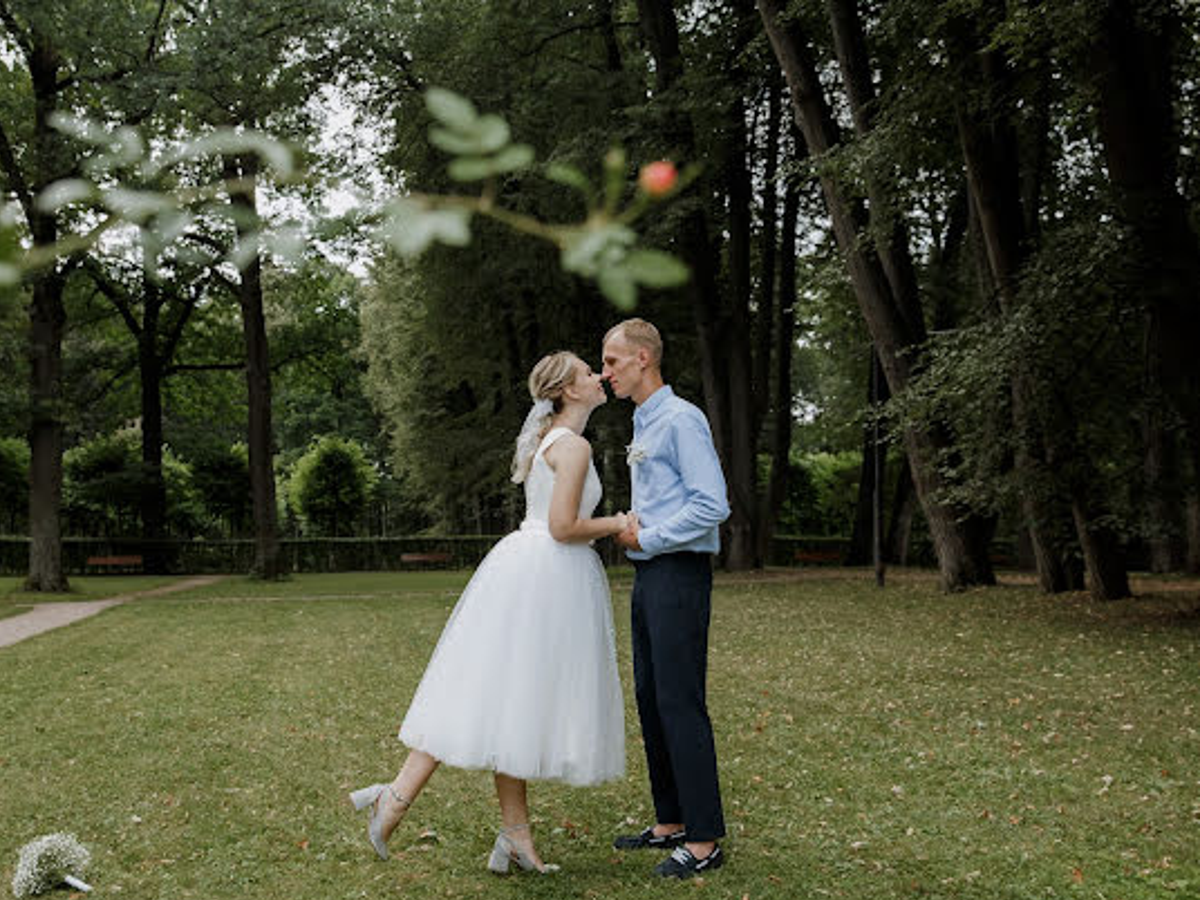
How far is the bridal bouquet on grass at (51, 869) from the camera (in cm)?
468.0
